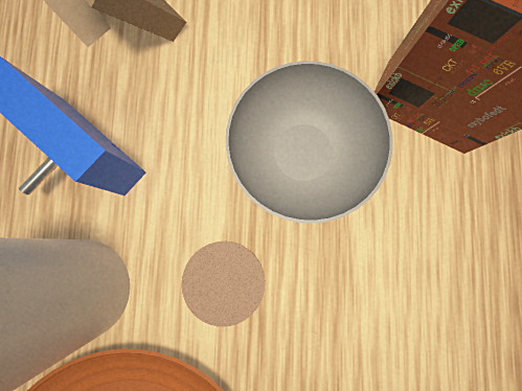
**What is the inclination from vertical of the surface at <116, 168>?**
0 degrees

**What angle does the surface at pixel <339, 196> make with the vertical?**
43 degrees

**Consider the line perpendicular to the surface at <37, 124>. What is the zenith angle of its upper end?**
0 degrees

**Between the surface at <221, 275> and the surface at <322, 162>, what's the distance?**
0.160 m

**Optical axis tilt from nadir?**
7 degrees

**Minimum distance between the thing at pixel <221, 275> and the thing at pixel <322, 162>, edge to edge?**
0.054 m

